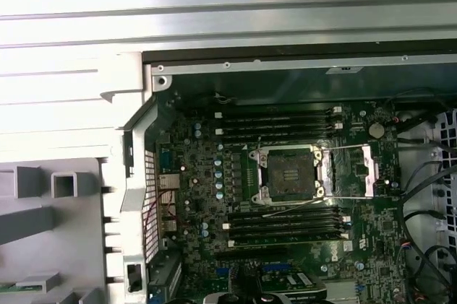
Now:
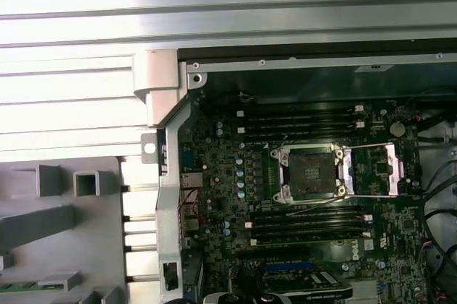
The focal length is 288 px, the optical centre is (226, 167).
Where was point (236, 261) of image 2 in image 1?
[215, 262]
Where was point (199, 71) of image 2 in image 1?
[163, 74]
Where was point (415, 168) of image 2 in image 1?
[394, 169]
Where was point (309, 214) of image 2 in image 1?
[288, 215]
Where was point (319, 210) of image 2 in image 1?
[298, 211]
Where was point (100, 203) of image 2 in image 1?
[79, 204]
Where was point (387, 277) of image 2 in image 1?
[366, 278]
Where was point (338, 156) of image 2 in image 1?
[317, 157]
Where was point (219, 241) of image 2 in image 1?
[198, 242]
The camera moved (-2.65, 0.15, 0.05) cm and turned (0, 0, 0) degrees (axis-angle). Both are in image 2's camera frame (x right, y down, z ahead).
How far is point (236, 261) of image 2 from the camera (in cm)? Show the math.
In image 1: (215, 262)
Lens distortion: small
With the camera's turn undone = (215, 262) rotated by (0, 0, 0) degrees = (215, 262)
Shift in x = 215 − 236 = -21 px
Pixels from centre = 215 − 226 = -11 px
Depth = (focal length × move right − pixels from centre × move ahead) / shift = (288 × (-2.65) − (-11) × 0.05) / (-21) = (-763.2 − (-0.55)) / (-21) = -762.65 / (-21) = 36.3 cm
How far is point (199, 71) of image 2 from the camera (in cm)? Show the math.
In image 1: (163, 74)
Lens distortion: small
With the camera's turn undone = (163, 74) rotated by (0, 0, 0) degrees = (163, 74)
Shift in x = 163 − 199 = -36 px
Pixels from centre = 163 − 226 = -63 px
Depth = (focal length × move right − pixels from centre × move ahead) / shift = (288 × (-2.65) − (-63) × 0.05) / (-36) = (-763.2 − (-3.15)) / (-36) = -760.05 / (-36) = 21.1 cm
